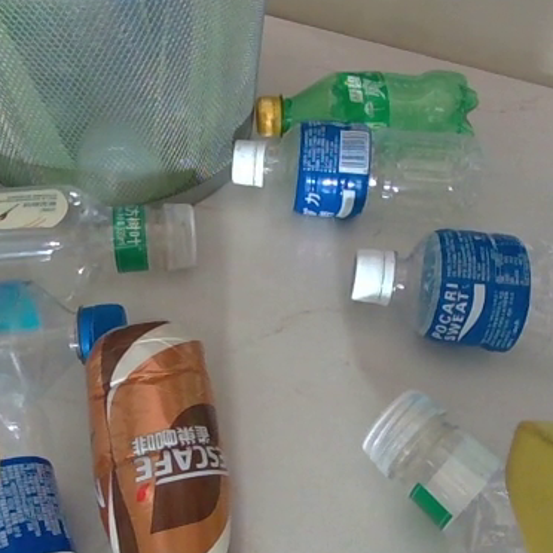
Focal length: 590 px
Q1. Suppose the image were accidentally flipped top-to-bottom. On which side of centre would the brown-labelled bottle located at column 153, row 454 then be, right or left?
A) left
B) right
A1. A

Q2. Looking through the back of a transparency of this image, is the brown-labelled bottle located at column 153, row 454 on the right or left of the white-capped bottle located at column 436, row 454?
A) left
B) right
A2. B

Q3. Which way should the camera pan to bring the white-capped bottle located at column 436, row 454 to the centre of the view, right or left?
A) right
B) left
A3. A

